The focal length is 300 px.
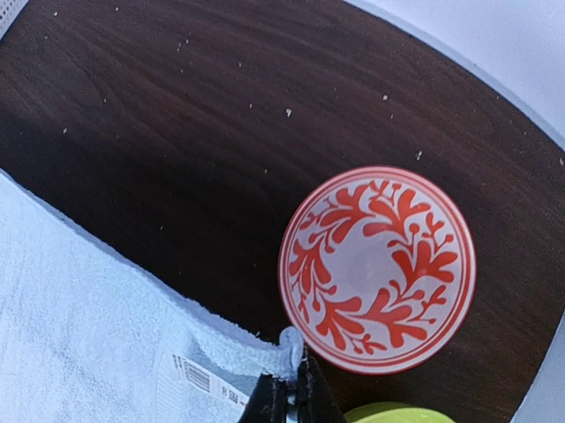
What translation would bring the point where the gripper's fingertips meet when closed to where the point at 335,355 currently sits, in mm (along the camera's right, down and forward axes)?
(24, 23, 52)

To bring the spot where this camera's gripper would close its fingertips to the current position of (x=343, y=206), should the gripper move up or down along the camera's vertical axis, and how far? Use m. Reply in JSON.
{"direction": "up", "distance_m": 0.056}

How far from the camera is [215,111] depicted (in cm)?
23.6

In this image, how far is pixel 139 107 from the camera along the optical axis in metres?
0.24

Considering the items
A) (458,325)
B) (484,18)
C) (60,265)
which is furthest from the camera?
(484,18)

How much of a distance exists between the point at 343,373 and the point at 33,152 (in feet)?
1.17

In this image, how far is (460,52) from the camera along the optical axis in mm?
266

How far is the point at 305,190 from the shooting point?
0.22 meters

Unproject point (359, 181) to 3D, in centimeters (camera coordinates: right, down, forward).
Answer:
(4.1, -1.6, 16.7)

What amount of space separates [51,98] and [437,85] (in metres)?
0.41

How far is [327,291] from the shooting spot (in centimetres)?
18.6

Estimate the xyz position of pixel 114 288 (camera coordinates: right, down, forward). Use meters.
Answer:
(-0.101, 0.046, 0.152)

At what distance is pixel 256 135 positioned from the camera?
0.23 meters

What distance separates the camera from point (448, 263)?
16.5 centimetres

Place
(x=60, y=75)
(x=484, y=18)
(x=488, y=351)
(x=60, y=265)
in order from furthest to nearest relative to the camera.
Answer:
1. (x=60, y=75)
2. (x=484, y=18)
3. (x=488, y=351)
4. (x=60, y=265)

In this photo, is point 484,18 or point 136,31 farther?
point 136,31

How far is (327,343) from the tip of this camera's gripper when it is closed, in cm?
6.4

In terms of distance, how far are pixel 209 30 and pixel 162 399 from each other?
0.32 m

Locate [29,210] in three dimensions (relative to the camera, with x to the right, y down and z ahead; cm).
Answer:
(-19.1, 0.0, 16.5)

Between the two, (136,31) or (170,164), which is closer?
(170,164)

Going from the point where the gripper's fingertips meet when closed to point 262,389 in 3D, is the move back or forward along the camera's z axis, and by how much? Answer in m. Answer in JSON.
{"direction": "back", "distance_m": 0.022}

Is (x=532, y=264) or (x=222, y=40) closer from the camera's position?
(x=532, y=264)

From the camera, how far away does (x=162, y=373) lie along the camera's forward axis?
0.15m

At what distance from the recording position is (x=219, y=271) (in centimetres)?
20.8

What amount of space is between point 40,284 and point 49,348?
0.05 m

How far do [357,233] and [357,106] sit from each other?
0.11 meters

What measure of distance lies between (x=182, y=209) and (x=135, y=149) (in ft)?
0.24
